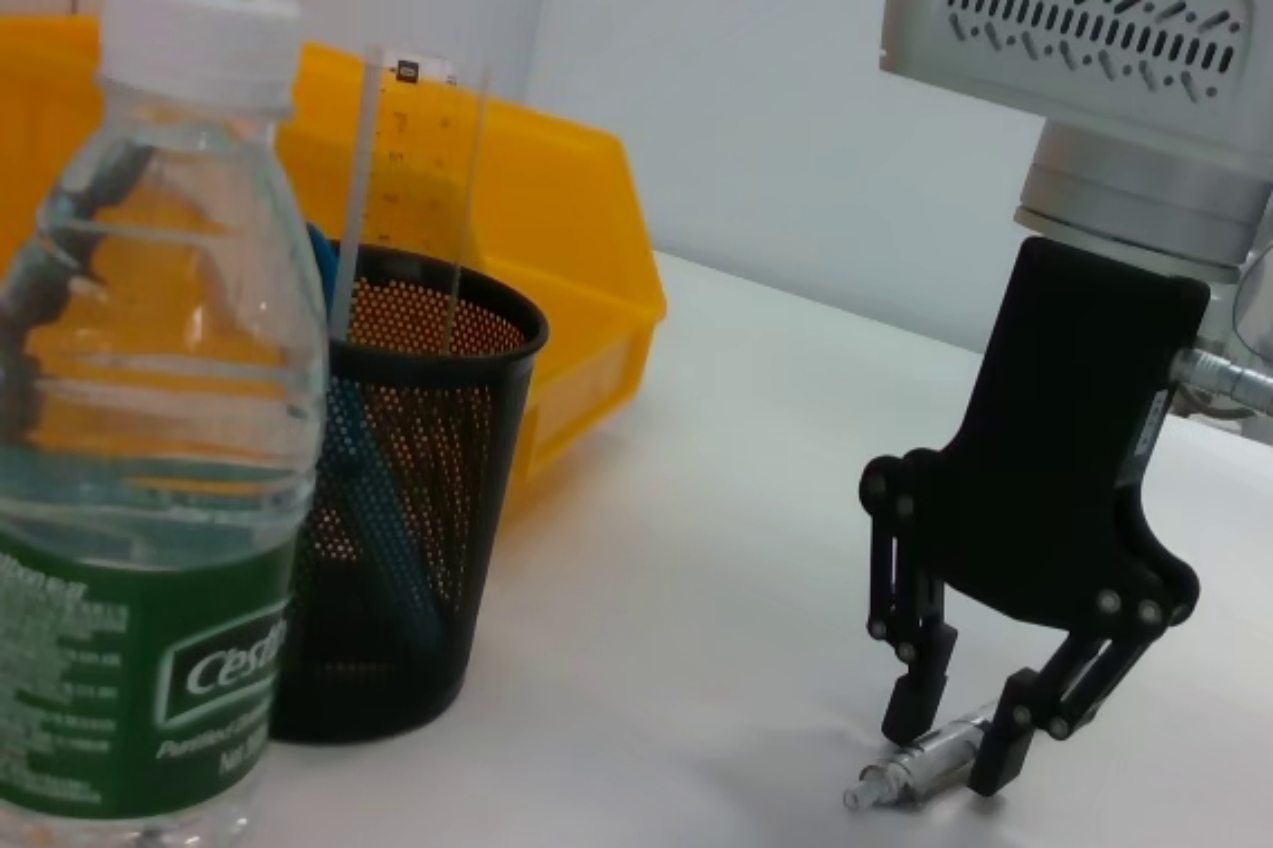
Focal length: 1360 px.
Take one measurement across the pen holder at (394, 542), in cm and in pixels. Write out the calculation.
Real size: about 12.3 cm
Opposite edges: (341, 742), (453, 281)
Size in the image = sqrt((453 - 341)^2 + (742 - 281)^2) = 474 px
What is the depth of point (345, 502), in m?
0.31
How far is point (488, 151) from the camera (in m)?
0.53
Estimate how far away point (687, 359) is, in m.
0.68
